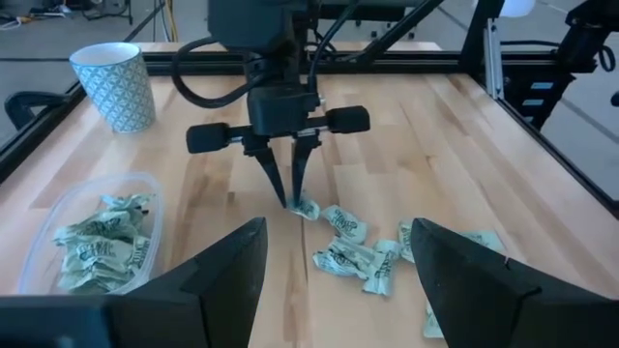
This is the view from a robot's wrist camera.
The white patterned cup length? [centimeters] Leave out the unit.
12.9

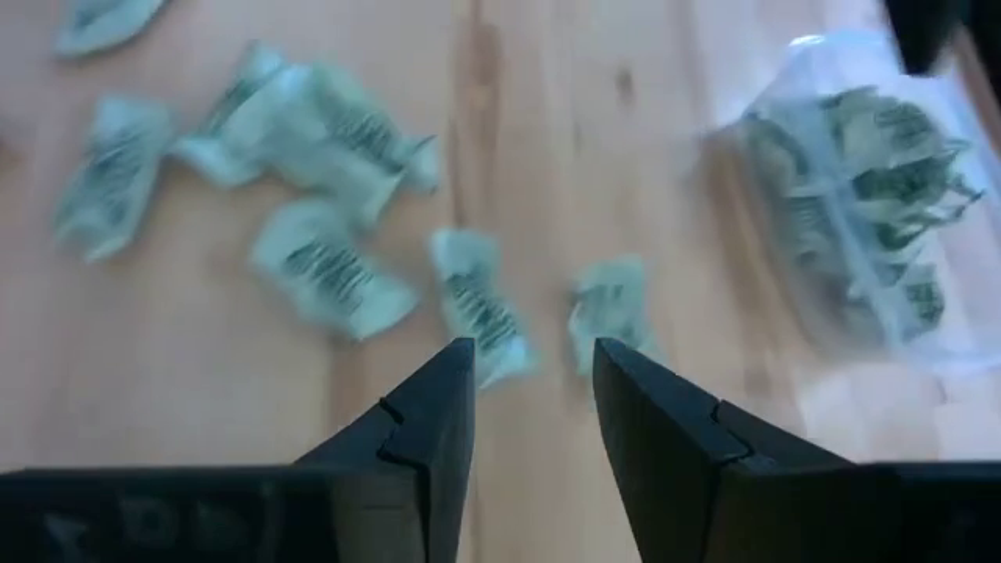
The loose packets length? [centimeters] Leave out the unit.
5.2

